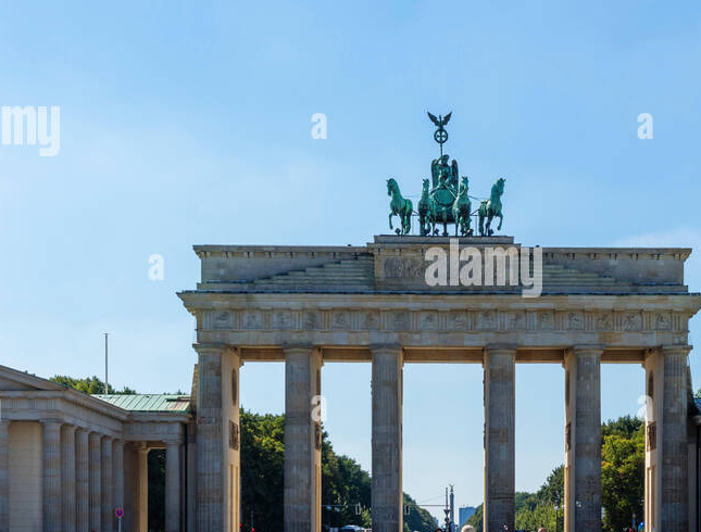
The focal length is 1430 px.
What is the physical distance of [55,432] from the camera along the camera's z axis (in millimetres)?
71715

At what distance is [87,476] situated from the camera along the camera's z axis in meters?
77.7

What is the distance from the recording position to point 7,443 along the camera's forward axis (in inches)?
2849

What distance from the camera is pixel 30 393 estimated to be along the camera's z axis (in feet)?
234

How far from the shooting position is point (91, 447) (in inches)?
3129

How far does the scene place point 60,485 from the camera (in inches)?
2831

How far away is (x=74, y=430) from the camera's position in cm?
7488

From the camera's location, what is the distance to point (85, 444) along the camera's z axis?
76774mm

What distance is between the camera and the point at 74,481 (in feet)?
247
